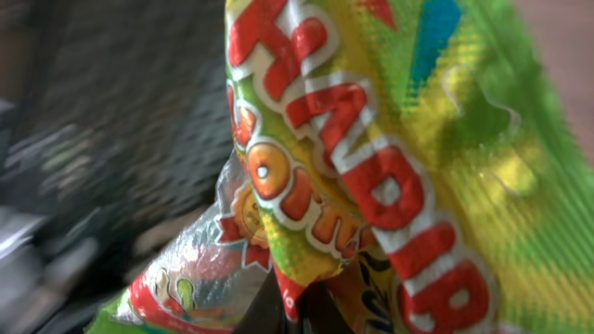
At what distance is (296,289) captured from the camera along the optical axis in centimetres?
7.0

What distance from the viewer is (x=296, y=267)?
71mm

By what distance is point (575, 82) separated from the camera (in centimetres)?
19.7

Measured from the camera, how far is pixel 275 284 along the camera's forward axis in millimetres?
74

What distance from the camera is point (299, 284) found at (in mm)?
71

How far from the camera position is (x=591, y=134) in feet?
0.610

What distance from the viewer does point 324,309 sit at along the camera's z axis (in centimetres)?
6.4

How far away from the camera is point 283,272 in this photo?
7.1cm
